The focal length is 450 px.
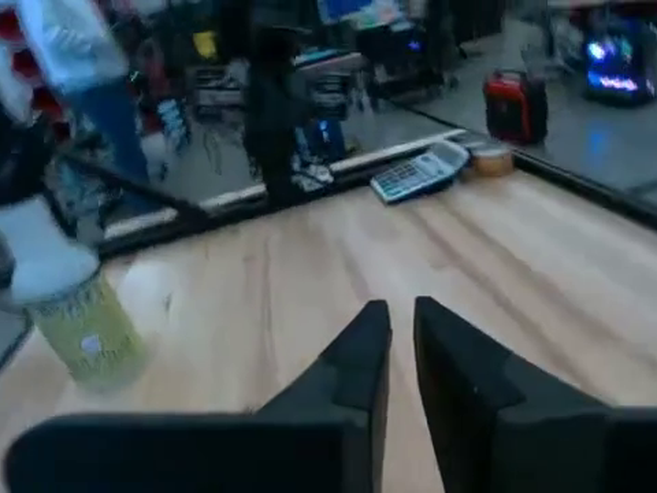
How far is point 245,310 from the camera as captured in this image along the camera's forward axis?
51.0 centimetres

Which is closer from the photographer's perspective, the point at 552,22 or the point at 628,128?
the point at 628,128

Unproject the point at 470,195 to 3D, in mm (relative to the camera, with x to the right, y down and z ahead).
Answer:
(204, -74, 631)

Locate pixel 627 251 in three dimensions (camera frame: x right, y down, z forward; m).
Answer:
(0.304, 0.005, 0.430)

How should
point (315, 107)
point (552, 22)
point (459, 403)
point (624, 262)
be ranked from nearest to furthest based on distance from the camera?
point (459, 403)
point (624, 262)
point (315, 107)
point (552, 22)

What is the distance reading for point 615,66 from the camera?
9.975 ft

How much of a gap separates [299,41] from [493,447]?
514mm

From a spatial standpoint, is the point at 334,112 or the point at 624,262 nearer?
the point at 624,262

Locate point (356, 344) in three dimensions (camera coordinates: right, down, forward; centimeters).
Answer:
(0.5, 1.7, 7.9)

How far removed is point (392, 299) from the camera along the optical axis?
1.501 ft

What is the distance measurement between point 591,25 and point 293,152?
3441 mm

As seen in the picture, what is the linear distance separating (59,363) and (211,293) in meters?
0.174

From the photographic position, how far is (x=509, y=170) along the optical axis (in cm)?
66.8

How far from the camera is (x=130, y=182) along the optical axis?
67.4 centimetres

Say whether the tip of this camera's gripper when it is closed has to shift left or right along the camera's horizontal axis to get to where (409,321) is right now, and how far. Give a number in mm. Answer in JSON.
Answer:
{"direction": "right", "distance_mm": 59}

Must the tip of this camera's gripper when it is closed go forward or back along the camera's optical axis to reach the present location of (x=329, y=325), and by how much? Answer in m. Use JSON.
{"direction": "forward", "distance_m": 0.337}

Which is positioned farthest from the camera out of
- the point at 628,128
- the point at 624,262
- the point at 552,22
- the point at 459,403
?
the point at 552,22

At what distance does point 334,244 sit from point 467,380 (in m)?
0.531

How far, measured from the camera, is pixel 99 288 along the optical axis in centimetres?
42.2

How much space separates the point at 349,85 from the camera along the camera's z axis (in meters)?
0.539

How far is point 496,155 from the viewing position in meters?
0.663

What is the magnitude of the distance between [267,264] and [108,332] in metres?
0.211

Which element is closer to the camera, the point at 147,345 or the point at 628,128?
the point at 147,345

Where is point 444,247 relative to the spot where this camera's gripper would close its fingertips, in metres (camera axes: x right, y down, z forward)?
(0.119, -0.018, 0.414)

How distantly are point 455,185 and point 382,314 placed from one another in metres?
0.615

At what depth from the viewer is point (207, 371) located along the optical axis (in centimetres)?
43.1

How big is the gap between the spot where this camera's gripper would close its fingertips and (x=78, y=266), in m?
0.380
